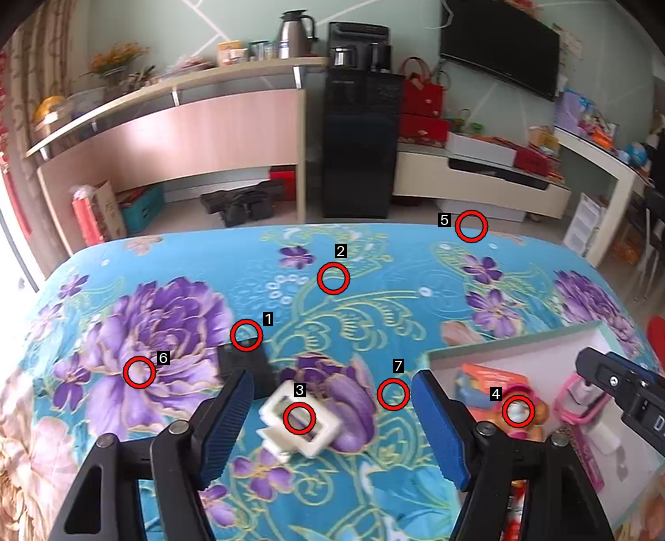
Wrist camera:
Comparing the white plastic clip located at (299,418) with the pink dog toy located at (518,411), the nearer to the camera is the pink dog toy.
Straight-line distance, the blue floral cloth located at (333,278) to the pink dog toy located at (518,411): 23.1 cm.
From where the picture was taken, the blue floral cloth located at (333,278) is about 31.1 cm away.
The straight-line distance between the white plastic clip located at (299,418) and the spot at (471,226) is 147.9 cm.
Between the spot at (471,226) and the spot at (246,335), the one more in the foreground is the spot at (246,335).
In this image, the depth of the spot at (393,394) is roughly 20.9 cm.
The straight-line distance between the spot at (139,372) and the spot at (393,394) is 23.8 cm.
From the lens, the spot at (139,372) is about 20.3 cm away.
